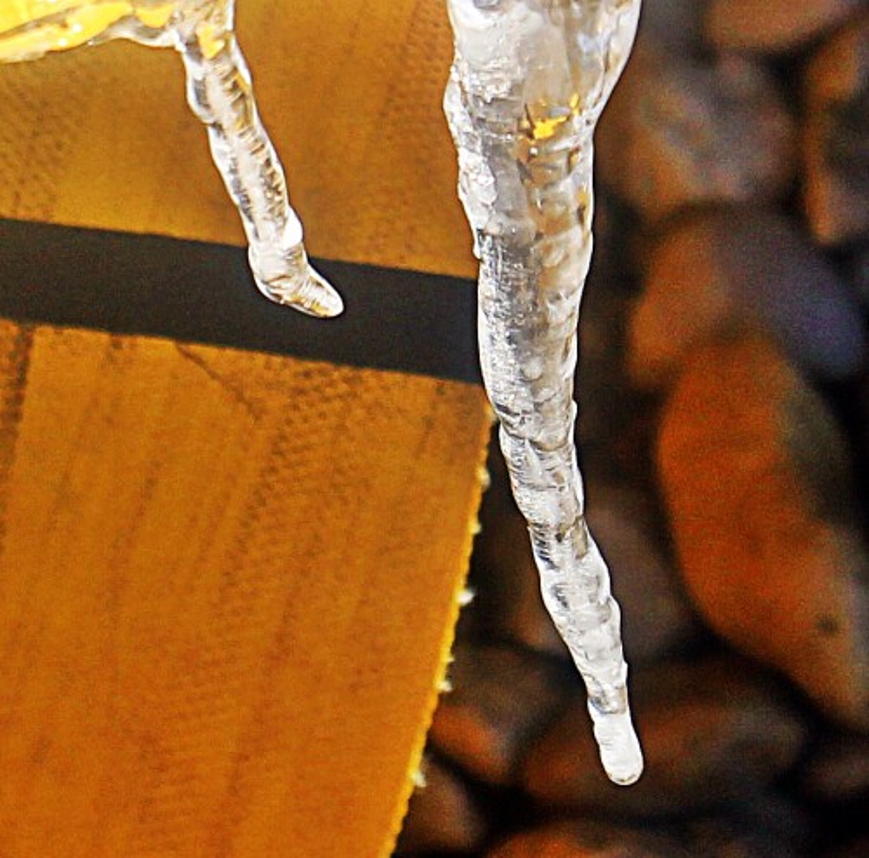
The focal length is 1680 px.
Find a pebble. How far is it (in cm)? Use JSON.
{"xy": [676, 739], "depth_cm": 28.1}
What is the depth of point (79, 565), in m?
0.302
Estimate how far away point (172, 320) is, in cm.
30.8
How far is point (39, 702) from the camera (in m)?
0.299
